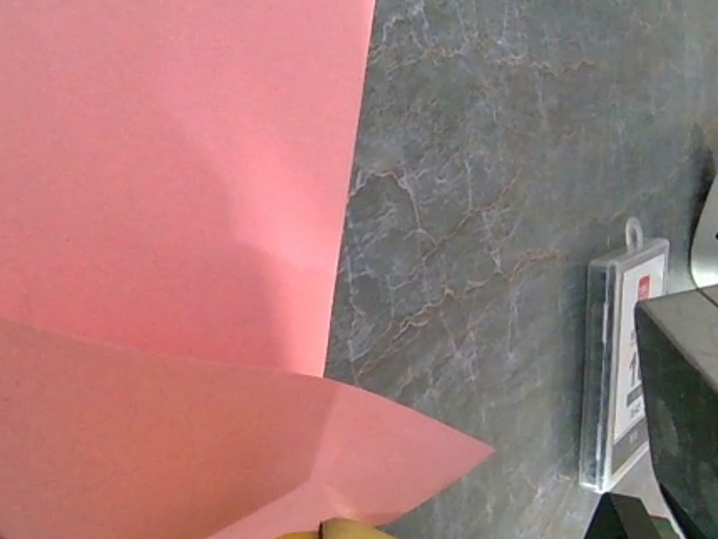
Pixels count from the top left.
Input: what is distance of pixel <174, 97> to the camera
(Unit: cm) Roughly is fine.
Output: Estimated at 10 centimetres.
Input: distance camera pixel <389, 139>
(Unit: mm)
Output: Looks like 144 millimetres.
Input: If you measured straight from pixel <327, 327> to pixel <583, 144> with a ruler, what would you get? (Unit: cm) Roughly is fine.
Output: Just about 13 centimetres.
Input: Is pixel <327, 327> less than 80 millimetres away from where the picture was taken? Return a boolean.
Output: false
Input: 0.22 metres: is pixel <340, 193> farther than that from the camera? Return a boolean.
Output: false
